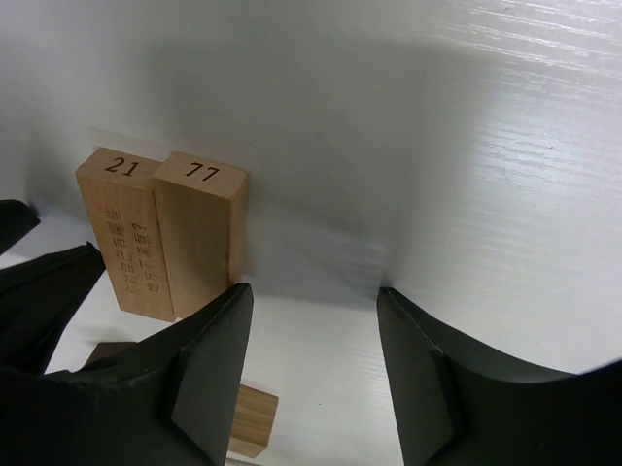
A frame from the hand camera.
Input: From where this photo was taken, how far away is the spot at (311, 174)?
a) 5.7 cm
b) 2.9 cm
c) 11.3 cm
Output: c) 11.3 cm
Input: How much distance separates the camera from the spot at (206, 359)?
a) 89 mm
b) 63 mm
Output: a) 89 mm
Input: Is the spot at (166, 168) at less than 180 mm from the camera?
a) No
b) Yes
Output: b) Yes
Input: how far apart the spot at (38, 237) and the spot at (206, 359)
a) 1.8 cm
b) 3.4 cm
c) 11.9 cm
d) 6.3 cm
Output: c) 11.9 cm
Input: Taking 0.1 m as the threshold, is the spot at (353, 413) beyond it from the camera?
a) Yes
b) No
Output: a) Yes
